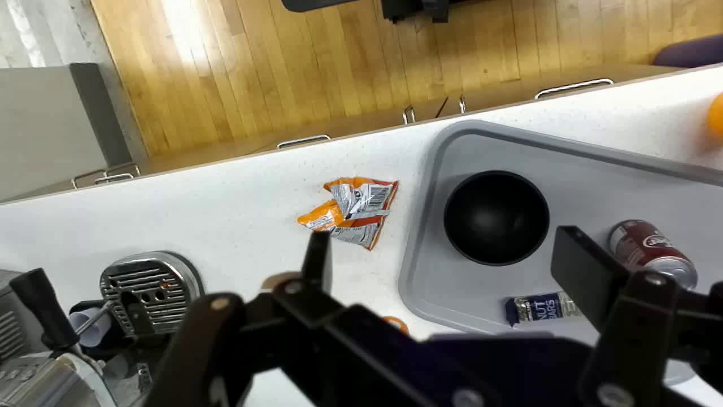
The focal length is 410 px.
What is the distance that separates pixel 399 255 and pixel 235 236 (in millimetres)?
273

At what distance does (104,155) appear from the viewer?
5.422ft

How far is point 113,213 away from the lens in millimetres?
728

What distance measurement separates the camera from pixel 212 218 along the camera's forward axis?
0.680 m

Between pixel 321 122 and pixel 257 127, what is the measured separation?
0.858ft

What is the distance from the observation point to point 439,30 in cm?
130.7

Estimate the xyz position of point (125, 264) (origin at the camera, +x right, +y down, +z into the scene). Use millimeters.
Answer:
(-407, 112, 699)

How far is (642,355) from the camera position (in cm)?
7.8

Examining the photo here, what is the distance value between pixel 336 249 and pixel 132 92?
4.746 feet

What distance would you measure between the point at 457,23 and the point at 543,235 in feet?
3.275

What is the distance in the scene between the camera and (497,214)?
54.6 cm

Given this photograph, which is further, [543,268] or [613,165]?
[543,268]

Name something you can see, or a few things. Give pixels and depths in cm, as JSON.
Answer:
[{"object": "dark red Dr Pepper can", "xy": [644, 249], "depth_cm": 45.2}, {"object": "grey tray", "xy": [421, 254], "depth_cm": 60.5}, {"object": "black footed bowl", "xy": [496, 217], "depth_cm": 54.7}, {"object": "crumpled orange snack bag", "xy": [353, 208], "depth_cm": 55.2}, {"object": "nut bar", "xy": [539, 307], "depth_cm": 56.6}]

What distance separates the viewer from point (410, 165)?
0.569 m

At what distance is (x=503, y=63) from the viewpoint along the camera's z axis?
1.294 meters

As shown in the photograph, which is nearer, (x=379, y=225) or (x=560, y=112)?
(x=560, y=112)

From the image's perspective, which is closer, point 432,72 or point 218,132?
point 432,72

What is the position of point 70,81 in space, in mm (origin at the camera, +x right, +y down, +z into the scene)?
(-1103, -440, 1542)
